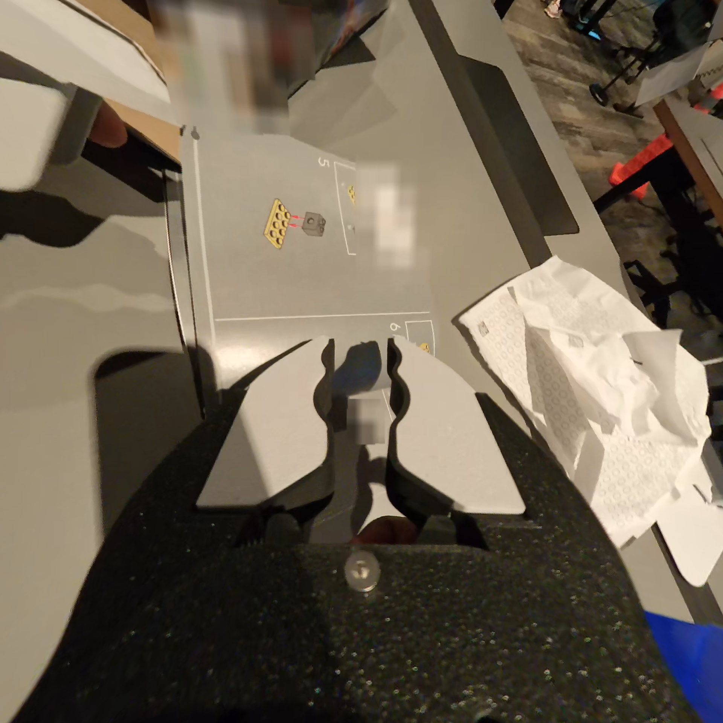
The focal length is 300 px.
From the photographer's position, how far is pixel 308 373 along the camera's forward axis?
101 millimetres

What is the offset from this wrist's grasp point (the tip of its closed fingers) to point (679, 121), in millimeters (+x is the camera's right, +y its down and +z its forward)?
(1109, -829, 915)

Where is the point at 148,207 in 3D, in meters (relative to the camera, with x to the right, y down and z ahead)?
(-0.124, -0.090, 0.177)

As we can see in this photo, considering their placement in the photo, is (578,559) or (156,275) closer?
(578,559)

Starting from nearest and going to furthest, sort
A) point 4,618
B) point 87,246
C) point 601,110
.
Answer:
point 4,618 → point 87,246 → point 601,110

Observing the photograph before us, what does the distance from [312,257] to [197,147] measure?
65 mm

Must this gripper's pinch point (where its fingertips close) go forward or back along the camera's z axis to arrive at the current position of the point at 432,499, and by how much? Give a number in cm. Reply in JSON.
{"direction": "back", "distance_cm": 7.8}

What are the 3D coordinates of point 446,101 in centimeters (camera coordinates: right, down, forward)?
(9.4, -28.8, 33.6)

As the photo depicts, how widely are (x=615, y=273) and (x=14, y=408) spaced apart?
1.818 feet

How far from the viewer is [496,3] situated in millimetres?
1709

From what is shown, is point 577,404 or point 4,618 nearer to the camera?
point 4,618

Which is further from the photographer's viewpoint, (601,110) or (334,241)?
(601,110)

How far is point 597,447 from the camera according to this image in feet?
0.698

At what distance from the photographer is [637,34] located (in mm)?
4008

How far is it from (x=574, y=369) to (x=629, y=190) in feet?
6.036

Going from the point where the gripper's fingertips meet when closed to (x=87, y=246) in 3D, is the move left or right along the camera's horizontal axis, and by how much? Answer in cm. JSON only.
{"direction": "left", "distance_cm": 14.4}

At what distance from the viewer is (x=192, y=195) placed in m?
0.139

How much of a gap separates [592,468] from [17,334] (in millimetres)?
337

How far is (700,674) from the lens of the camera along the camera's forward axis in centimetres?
17.6

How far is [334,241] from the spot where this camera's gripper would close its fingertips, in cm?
6.9

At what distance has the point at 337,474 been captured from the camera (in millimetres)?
176

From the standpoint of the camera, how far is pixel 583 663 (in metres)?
0.041

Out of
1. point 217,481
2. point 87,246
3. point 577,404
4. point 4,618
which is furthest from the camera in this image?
point 577,404

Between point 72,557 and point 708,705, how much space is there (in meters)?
0.327

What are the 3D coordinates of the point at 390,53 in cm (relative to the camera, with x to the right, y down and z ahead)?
(3.1, -32.3, 31.7)

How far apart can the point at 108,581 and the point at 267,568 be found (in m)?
0.028

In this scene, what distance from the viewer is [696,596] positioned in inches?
10.91
